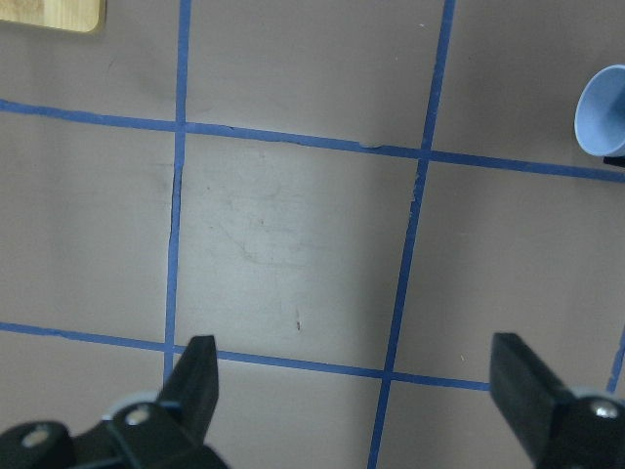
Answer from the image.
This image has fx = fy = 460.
Prompt: Estimate how far from the lens the cup is. No need to be exact. Reply in plain English.
Response: Roughly 413 mm.

Prompt: left or right of the gripper, the cup? Reply in plain English.
Response: Looks like right.

Prompt: In the wrist-mounted camera's frame, is an up or a down shift needed to point at the cup? Reply in plain English.
Response: Head up to aim at the cup.

